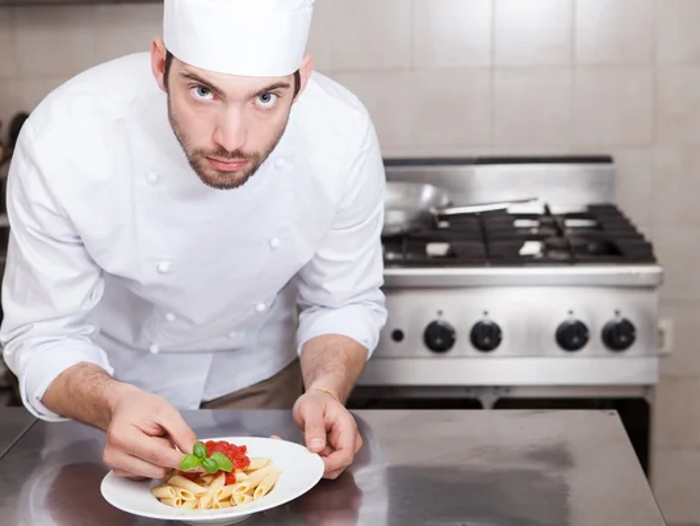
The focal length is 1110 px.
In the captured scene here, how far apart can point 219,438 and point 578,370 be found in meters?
1.01

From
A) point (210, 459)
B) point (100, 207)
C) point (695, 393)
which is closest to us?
point (210, 459)

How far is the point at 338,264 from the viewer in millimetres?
1710

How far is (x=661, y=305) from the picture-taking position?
2699mm

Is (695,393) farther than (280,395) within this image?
Yes

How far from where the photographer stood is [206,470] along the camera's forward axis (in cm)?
116

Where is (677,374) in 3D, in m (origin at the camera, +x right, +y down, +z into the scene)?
(0.81, 0.28, 2.74)

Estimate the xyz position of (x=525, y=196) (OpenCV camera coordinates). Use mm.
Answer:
(426, -161, 2670)

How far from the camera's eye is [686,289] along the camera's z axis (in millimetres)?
2696

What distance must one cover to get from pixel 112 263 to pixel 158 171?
0.15 meters

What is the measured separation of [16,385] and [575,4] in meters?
1.55

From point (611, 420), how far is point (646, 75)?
4.61ft

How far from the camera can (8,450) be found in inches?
54.6

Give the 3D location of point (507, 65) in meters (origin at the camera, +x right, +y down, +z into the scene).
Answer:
(0.38, -0.48, 2.66)

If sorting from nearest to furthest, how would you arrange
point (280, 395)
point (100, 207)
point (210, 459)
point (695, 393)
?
point (210, 459) < point (100, 207) < point (280, 395) < point (695, 393)

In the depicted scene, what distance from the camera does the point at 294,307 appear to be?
1939 millimetres

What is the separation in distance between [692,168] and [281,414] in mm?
1548

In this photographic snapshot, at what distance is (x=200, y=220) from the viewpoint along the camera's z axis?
5.25 ft

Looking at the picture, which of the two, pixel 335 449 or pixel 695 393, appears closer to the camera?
pixel 335 449

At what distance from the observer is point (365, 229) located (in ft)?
5.68

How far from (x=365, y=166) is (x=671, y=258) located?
4.12 feet

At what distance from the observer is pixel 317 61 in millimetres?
2691
